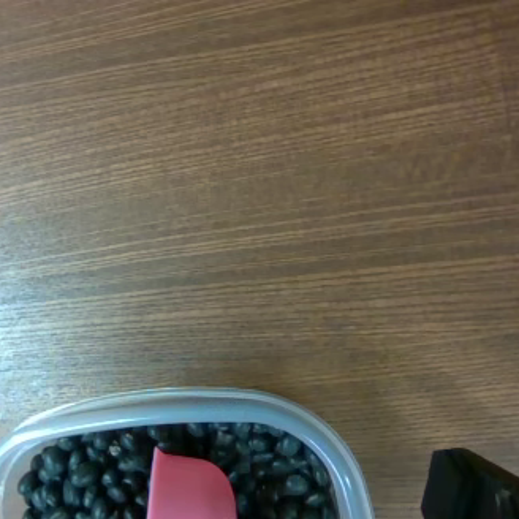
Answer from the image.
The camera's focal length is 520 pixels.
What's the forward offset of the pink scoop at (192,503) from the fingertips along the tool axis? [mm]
approximately 63 mm

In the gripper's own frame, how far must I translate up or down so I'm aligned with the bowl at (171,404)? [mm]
down: 51 mm

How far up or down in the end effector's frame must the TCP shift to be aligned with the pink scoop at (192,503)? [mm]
down: 78 mm

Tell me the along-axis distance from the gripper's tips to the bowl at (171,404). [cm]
approximately 8.6 cm

